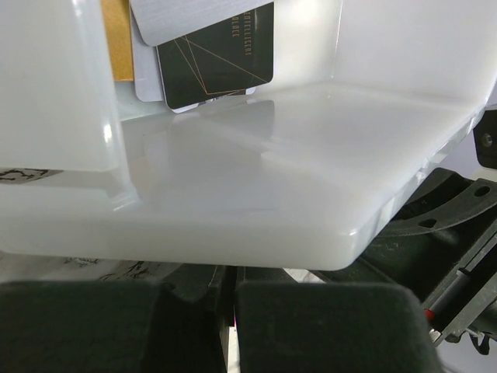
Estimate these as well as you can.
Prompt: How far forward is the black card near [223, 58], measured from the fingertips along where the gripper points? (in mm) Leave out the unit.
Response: 25

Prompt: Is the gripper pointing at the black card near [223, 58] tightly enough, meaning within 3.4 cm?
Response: no

